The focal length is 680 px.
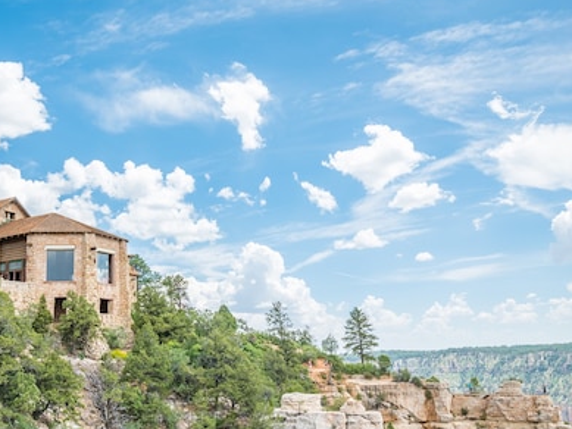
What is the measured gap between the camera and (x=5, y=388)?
2495 cm

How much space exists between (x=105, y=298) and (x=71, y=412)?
10.4 m

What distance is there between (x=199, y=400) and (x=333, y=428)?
7.16 m

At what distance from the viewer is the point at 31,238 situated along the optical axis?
35.1 metres

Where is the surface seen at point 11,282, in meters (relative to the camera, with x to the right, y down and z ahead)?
(-13.92, 3.48, 33.21)

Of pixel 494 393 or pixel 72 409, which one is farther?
pixel 494 393

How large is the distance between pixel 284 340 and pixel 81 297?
21248 mm

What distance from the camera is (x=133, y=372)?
3121 cm

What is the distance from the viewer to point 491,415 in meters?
53.0

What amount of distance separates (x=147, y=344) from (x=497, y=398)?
30596 millimetres

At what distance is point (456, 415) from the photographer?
2125 inches

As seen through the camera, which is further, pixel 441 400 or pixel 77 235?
pixel 441 400

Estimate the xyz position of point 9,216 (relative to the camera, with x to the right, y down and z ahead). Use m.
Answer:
(-16.91, 0.16, 40.03)

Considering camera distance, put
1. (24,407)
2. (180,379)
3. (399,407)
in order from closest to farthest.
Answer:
(24,407) → (180,379) → (399,407)

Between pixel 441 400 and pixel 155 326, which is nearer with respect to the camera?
pixel 155 326

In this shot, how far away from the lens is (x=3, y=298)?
90.7 feet

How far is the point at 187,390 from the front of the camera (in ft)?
110

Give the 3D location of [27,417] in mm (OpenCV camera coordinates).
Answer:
(-9697, 7650, 24756)

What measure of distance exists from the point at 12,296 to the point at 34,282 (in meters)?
1.61

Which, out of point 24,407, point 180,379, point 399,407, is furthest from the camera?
point 399,407

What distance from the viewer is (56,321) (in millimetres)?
34640

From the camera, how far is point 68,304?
33.5m

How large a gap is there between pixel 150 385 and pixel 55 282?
820 cm
